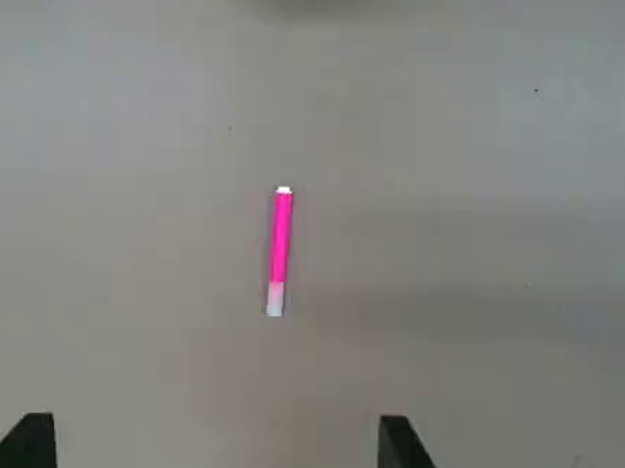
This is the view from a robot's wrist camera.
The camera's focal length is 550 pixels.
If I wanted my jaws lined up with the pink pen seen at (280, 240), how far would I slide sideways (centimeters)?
Estimate: 3.3 centimeters to the right.
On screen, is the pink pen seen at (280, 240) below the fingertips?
No.
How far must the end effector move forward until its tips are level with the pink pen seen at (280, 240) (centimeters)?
Looks like 41.0 centimeters.
